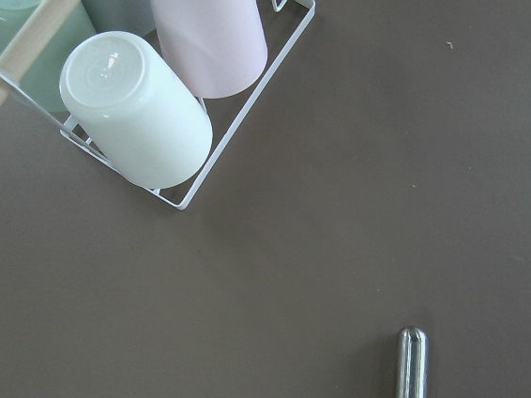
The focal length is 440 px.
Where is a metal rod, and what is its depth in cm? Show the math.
Pixel: (412, 365)
Edges: (397, 387), (426, 389)
Apparent size = √((426 - 397)² + (389 - 387)²) = 29 px
Actual size ≈ 2.2 cm
Distance from the camera = focal length × actual size / apparent size = 440 × 2.2 / 29 = 33.4 cm
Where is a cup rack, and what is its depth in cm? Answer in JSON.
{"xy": [55, 121], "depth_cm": 26.7}
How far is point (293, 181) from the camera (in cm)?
38.5
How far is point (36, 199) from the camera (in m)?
0.392
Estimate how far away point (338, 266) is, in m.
0.372
